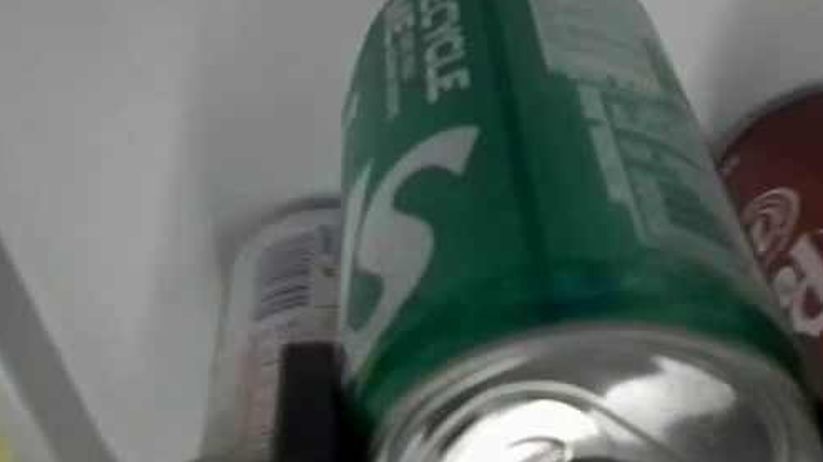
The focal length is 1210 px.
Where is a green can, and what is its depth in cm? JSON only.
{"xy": [576, 393], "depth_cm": 13.3}
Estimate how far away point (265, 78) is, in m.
0.302
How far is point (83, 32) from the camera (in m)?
0.295
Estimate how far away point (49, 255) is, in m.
0.333
